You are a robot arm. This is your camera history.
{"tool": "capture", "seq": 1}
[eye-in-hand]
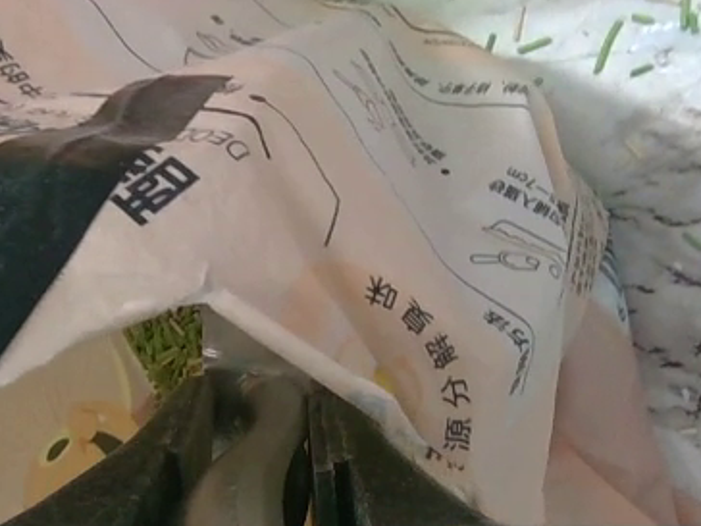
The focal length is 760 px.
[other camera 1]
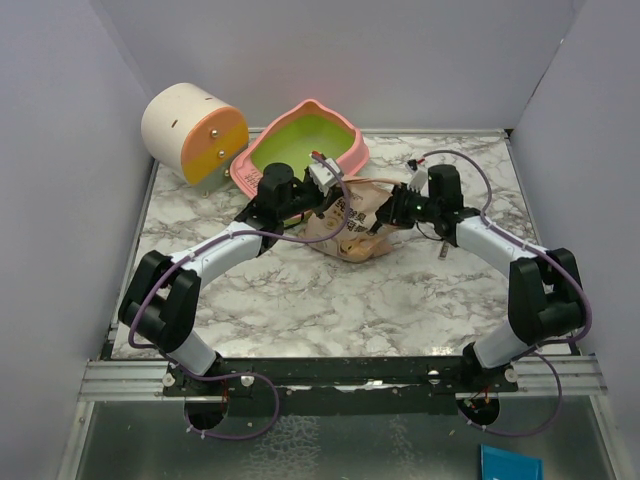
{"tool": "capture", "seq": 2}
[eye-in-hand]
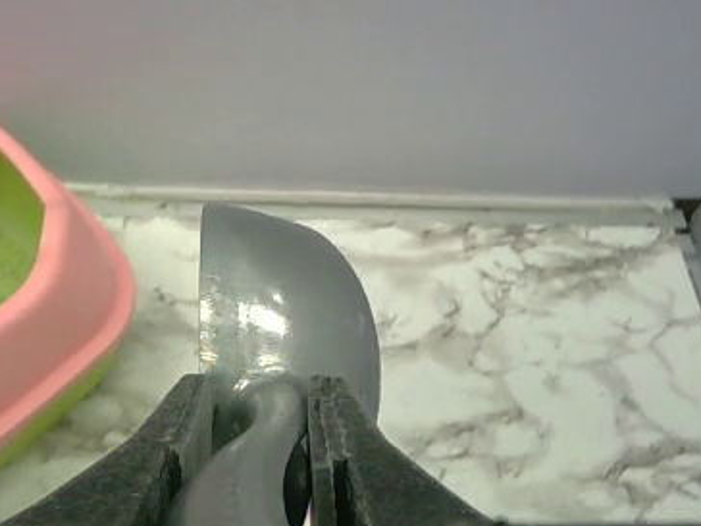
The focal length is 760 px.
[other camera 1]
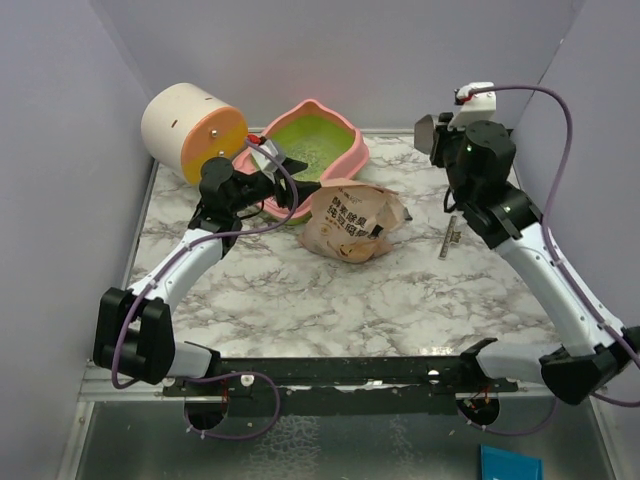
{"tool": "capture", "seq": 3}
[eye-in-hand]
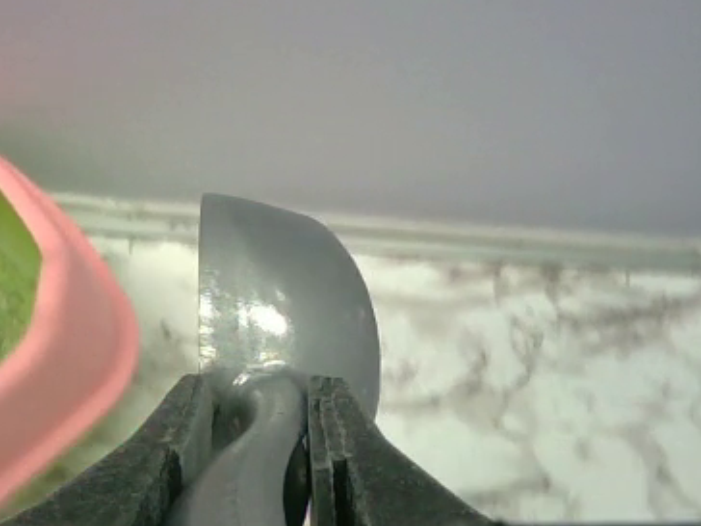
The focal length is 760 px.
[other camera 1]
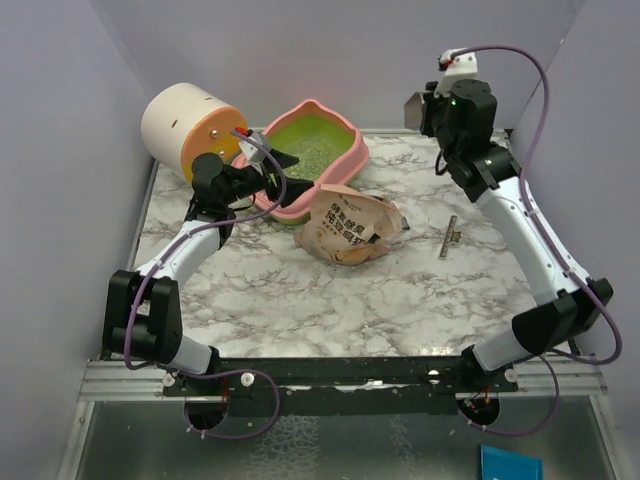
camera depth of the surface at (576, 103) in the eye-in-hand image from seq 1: 9 in
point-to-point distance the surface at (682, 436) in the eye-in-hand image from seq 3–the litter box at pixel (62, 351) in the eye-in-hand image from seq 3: 18 in
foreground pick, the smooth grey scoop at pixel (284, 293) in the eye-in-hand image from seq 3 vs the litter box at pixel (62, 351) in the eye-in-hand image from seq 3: The smooth grey scoop
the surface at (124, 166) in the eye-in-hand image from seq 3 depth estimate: 24 in
